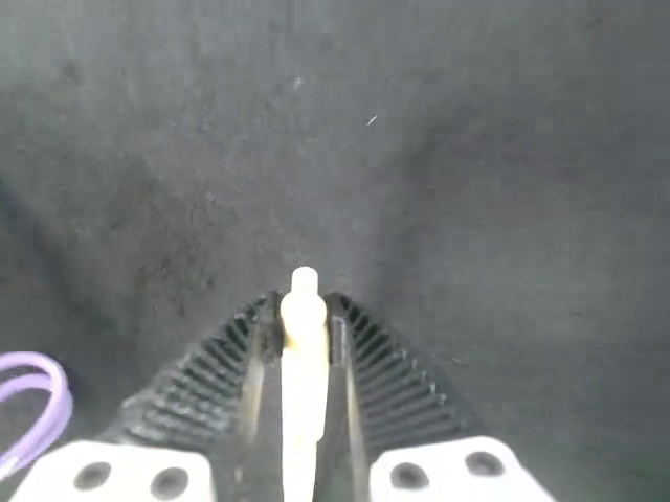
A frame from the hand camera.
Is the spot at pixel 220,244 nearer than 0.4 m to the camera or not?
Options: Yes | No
Yes
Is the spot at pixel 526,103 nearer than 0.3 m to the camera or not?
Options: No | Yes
Yes
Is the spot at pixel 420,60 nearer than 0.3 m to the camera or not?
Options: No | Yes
Yes
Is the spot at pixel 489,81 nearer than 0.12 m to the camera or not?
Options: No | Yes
No
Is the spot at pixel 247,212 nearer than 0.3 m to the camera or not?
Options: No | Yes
Yes
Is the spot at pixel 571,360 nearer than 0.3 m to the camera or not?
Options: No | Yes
Yes
